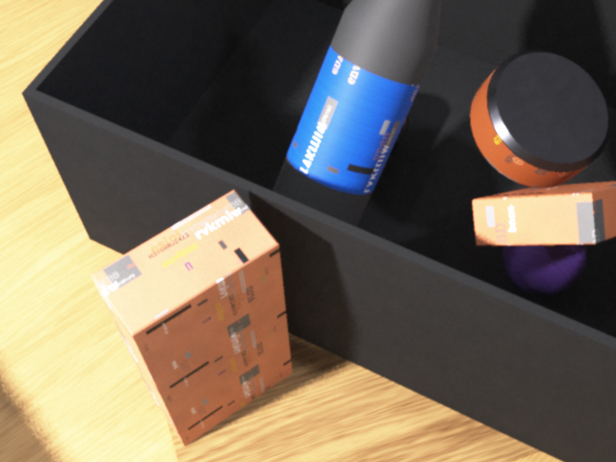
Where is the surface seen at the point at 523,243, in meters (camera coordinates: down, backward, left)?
(0.008, -0.514, -0.126)

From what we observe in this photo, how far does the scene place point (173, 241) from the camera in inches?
17.98

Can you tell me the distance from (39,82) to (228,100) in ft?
0.738

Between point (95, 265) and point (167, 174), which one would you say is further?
point (95, 265)

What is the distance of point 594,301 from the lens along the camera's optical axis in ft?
2.055

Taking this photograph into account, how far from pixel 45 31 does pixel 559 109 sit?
1.522 feet

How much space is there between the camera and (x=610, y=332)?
61.4cm

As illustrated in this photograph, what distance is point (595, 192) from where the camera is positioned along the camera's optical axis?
0.486 metres

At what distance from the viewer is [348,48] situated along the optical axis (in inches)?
20.19

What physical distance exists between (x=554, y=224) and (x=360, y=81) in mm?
139

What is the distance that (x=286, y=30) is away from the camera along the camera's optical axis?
2.519 ft

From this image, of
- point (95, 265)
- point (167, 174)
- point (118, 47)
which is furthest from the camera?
point (95, 265)

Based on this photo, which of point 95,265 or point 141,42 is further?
point 95,265

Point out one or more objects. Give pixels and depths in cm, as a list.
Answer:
- ball (545, 267): 58.8 cm
- can (539, 118): 54.3 cm
- box (561, 214): 49.5 cm

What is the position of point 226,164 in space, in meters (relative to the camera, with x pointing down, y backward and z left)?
(-0.053, -0.696, 0.064)

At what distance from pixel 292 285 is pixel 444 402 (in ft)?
0.439

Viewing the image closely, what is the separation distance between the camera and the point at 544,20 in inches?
26.66

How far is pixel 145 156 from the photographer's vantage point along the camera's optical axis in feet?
1.669
